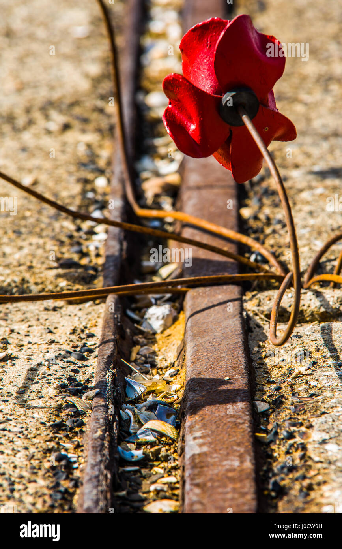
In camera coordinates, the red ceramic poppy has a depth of 50.9 cm.
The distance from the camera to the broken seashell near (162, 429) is 53.1 cm.
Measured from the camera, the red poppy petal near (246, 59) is 49.8 cm away.
